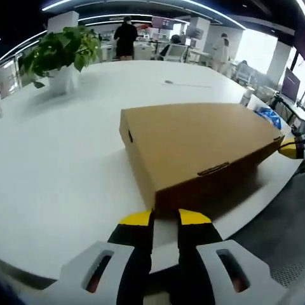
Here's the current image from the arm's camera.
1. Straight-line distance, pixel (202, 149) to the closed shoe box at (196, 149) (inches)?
0.3 in
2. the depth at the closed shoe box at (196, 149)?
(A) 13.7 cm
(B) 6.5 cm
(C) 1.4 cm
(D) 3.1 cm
(A) 13.7 cm
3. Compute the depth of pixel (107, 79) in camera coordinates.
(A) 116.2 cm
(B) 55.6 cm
(B) 55.6 cm
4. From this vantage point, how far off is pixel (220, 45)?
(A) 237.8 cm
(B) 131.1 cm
(A) 237.8 cm
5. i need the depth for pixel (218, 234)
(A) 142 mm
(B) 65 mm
(B) 65 mm
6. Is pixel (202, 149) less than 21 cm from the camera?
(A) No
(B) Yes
(B) Yes
